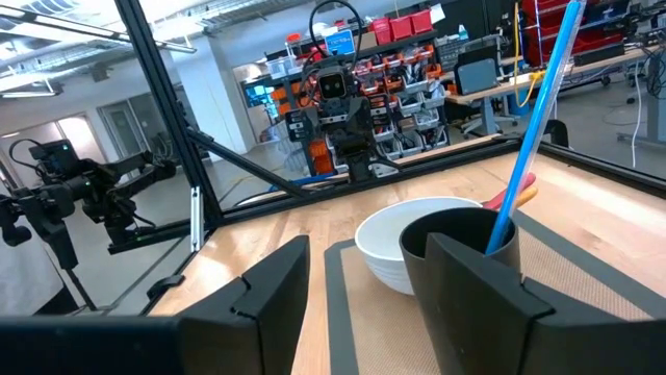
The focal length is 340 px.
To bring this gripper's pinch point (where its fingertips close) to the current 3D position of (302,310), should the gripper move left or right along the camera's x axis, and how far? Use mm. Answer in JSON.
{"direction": "left", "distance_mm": 19}

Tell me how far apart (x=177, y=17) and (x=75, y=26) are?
1.38 meters

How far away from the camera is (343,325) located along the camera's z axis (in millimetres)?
365

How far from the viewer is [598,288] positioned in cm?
31.7

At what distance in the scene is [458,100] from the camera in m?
2.16

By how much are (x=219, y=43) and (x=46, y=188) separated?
5.08 meters

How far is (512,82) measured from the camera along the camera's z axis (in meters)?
2.14

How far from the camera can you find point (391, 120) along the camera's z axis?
230.5cm

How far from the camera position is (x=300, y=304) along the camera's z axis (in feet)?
0.29

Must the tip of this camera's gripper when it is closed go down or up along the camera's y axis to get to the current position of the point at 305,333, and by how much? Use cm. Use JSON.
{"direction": "down", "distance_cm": 13.9}

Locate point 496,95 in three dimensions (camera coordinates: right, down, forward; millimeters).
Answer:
(1041, -603, 2155)

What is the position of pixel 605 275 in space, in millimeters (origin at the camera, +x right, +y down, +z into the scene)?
(266, 85, 329)

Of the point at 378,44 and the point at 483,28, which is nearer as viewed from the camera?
the point at 378,44

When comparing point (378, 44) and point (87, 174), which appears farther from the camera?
point (378, 44)

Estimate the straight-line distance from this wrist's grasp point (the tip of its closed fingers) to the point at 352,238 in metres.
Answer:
0.45

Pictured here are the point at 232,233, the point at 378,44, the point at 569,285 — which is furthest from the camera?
the point at 378,44

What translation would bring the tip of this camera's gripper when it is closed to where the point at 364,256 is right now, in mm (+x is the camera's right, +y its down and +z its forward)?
(21, 53, 248)

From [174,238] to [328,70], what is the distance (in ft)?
1.77

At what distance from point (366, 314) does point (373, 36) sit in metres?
2.12

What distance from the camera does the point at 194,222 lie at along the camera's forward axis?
726mm

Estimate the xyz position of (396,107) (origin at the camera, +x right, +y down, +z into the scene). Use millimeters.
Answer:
(418, -546, 2260)

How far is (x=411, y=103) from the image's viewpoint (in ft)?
7.38

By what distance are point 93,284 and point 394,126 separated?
274.2 centimetres

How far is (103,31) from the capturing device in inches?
149.92

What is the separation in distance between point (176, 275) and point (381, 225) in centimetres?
39.9

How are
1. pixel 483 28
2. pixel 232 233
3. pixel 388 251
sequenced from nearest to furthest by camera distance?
pixel 388 251 → pixel 232 233 → pixel 483 28

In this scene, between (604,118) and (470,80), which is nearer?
(470,80)
